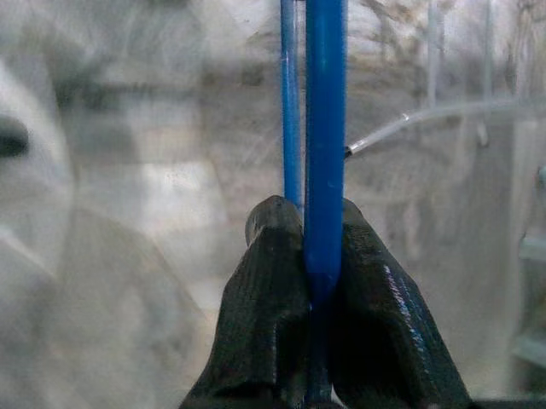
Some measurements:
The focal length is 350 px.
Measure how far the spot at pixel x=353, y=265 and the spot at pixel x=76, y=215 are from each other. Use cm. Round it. 71 centimeters
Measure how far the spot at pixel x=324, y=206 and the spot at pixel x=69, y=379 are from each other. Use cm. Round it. 83 centimeters
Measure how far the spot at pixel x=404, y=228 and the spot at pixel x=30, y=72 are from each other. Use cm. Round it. 96 centimeters
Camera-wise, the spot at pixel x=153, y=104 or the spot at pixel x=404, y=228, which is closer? The spot at pixel x=153, y=104
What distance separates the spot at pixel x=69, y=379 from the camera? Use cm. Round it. 69 centimeters
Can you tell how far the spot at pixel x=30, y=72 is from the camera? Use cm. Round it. 60 centimeters
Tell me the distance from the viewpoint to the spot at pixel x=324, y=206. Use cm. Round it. 6 centimeters
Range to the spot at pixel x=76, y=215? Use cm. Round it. 66 centimeters
